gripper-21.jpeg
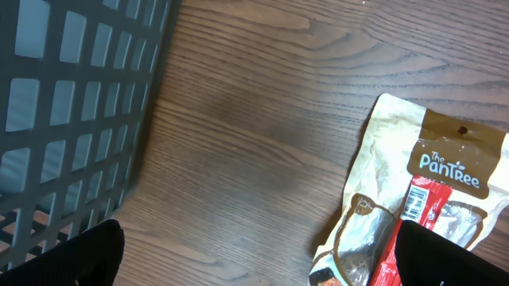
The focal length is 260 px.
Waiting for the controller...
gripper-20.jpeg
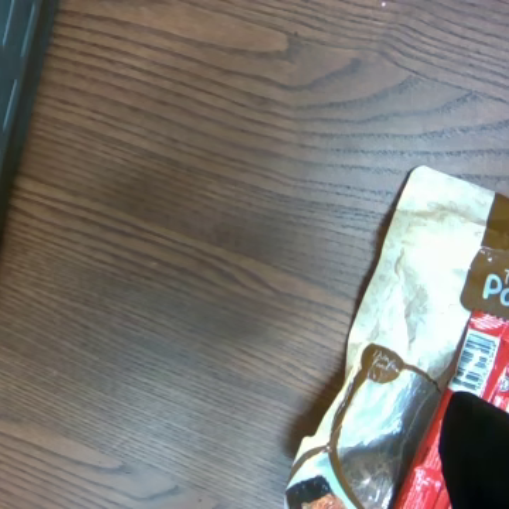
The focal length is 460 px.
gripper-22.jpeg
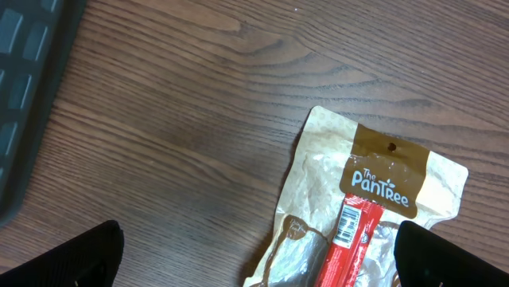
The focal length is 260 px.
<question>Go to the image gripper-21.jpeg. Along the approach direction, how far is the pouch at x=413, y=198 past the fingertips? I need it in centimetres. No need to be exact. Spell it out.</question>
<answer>Eleven centimetres</answer>
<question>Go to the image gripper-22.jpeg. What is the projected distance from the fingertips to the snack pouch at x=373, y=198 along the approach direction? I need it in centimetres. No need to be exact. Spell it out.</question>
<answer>Ten centimetres</answer>
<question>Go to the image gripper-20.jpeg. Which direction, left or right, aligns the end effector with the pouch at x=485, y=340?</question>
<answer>Right</answer>
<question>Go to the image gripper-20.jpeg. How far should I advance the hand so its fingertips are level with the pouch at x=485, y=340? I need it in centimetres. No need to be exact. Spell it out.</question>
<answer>Twelve centimetres</answer>
